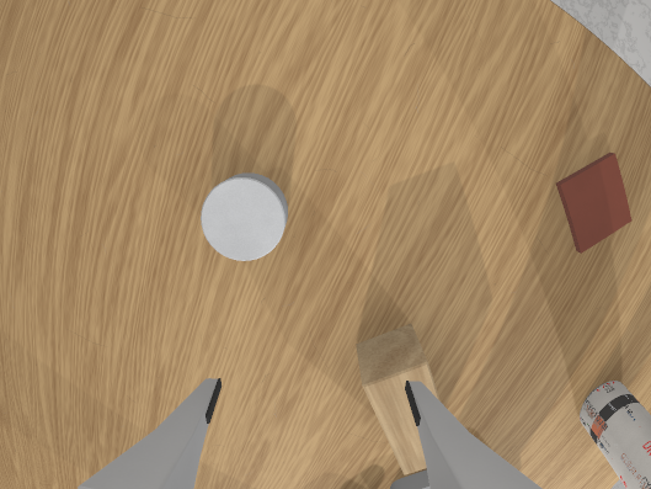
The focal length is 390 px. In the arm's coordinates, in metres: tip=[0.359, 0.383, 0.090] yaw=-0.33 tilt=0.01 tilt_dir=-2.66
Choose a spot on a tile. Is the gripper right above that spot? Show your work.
Tile: pixel (595, 201)
Where the gripper would land: (315, 289)
Offset right in the picture ≈ 0.184 m
Offset up in the picture ≈ 0.070 m
Picture right, in the arm's axes = (cos(yaw), sin(yaw)) = (cos(-0.33), sin(-0.33)) = (0.946, -0.324)
Picture up, in the arm's axes = (-sin(yaw), cos(yaw)) = (0.324, 0.946)
Move = offset right × picture right + offset up × picture up = 0.184 × (0.946, -0.324) + 0.070 × (0.324, 0.946) = (0.197, 0.007) m
Goal = tip + move = (0.359, 0.383) + (0.197, 0.007) = (0.556, 0.390) m
Distance to move = √(0.197² + 0.007²) = 0.197 m
Lined up (within 0.02 m)? 0.197 ≥ 0.02, so no
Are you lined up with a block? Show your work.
Block: pixel (387, 389)
Where the gripper would land: (315, 289)
Offset right in the picture ≈ 0.041 m
Offset up in the picture ≈ -0.041 m
Picture right, in the arm's axes = (cos(yaw), sin(yaw)) = (cos(-0.33), sin(-0.33)) = (0.946, -0.324)
Picture up, in the arm's axes = (-sin(yaw), cos(yaw)) = (0.324, 0.946)
Move = offset right × picture right + offset up × picture up = 0.041 × (0.946, -0.324) + (-0.041) × (0.324, 0.946) = (0.026, -0.052) m
Goal = tip + move = (0.359, 0.383) + (0.026, -0.052) = (0.385, 0.331) m
Distance to move = √(0.026² + (-0.052)²) = 0.058 m
Lined up (within 0.02 m)? 0.058 ≥ 0.02, so no
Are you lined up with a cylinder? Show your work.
Cylinder: pixel (244, 217)
Where the gripper would land: (315, 289)
Offset right in the picture ≈ -0.037 m
Offset up in the picture ≈ 0.051 m
Picture right, in the arm's axes = (cos(yaw), sin(yaw)) = (cos(-0.33), sin(-0.33)) = (0.946, -0.324)
Picture up, in the arm's axes = (-sin(yaw), cos(yaw)) = (0.324, 0.946)
Move = offset right × picture right + offset up × picture up = -0.037 × (0.946, -0.324) + 0.051 × (0.324, 0.946) = (-0.018, 0.060) m
Goal = tip + move = (0.359, 0.383) + (-0.018, 0.060) = (0.341, 0.443) m
Distance to move = √((-0.018)² + 0.060²) = 0.063 m
Lined up (within 0.02 m)? 0.063 ≥ 0.02, so no
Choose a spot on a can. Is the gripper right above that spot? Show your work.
Can: pixel (640, 453)
Where the gripper would land: (315, 289)
Offset right in the picture ≈ 0.242 m
Offset up in the picture ≈ -0.092 m
Picture right, in the arm's axes = (cos(yaw), sin(yaw)) = (cos(-0.33), sin(-0.33)) = (0.946, -0.324)
Picture up, in the arm's axes = (-sin(yaw), cos(yaw)) = (0.324, 0.946)
Move = offset right × picture right + offset up × picture up = 0.242 × (0.946, -0.324) + (-0.092) × (0.324, 0.946) = (0.199, -0.165) m
Goal = tip + move = (0.359, 0.383) + (0.199, -0.165) = (0.558, 0.218) m
Distance to move = √(0.199² + (-0.165)²) = 0.259 m
Lined up (within 0.02 m)? 0.259 ≥ 0.02, so no
